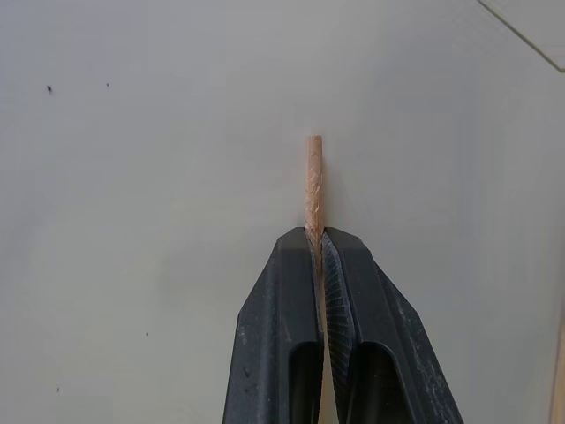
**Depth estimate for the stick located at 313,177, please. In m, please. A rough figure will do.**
It's about 0.11m away.

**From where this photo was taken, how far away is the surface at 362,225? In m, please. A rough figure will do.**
Estimated at 0.11m.

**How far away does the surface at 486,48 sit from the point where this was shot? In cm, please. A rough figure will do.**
It's roughly 13cm from the lens.

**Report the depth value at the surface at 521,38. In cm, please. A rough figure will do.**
About 13cm.

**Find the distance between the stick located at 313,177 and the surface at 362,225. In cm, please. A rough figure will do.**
That's roughly 2cm.

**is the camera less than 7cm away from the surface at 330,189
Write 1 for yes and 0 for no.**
0

